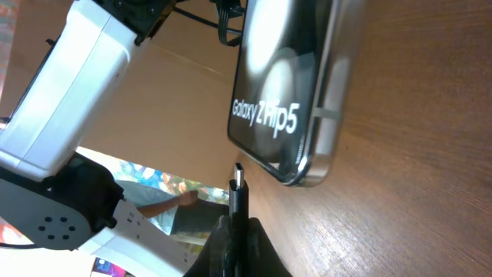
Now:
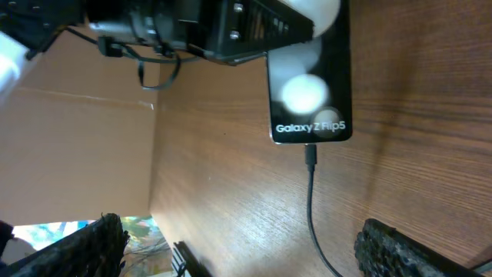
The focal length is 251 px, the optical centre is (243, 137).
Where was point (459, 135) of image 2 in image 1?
out of view
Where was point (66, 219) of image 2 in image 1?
[160, 168]
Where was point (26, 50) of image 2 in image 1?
moved
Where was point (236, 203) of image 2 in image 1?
[338, 220]
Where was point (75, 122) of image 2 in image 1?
[191, 88]
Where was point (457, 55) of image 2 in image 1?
out of view
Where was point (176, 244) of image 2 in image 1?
hidden
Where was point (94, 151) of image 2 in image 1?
[198, 118]
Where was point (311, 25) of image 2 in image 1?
out of view
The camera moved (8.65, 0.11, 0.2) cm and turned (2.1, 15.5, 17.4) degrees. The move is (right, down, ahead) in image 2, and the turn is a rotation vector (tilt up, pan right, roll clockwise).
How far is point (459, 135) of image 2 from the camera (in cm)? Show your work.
In image 1: out of view, so can't triangulate
Depth ≈ 17.3 cm
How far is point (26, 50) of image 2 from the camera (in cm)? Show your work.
In image 1: it moved, so can't triangulate
Depth ≈ 18.8 cm
